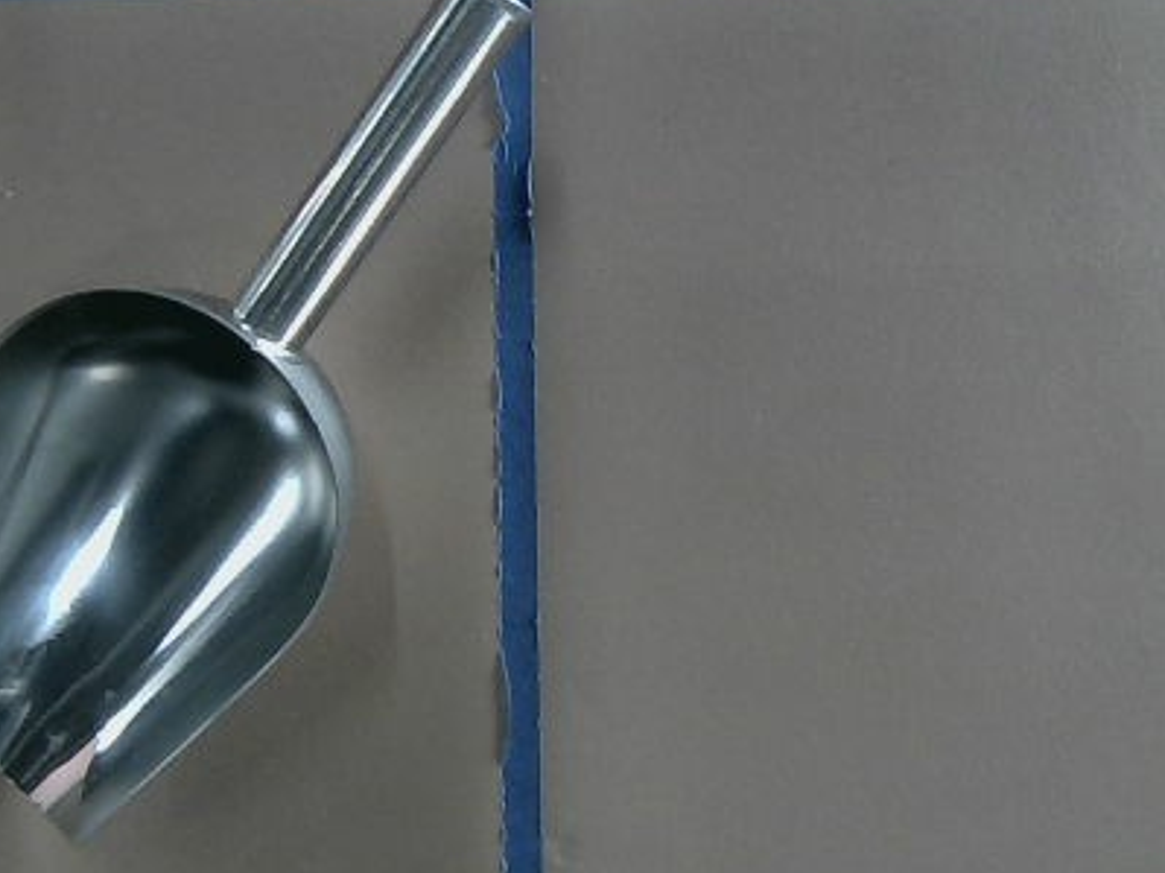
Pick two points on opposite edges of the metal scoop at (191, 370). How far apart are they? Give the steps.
Actual span ≈ 7.6 cm
Edge pixels: (35, 312), (342, 427)
Span in the image = √((342 - 35)² + (427 - 312)²) = 328 px
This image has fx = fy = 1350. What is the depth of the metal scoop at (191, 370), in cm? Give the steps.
Depth = focal length × actual span / span in the image = 1350 × 7.6 / 328 = 31.3 cm
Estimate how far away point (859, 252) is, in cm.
34.2
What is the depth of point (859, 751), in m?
0.35
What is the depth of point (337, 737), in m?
0.35
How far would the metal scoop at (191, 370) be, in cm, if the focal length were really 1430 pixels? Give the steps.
Depth = focal length × actual span / span in the image = 1430 × 7.6 / 328 = 33.1 cm
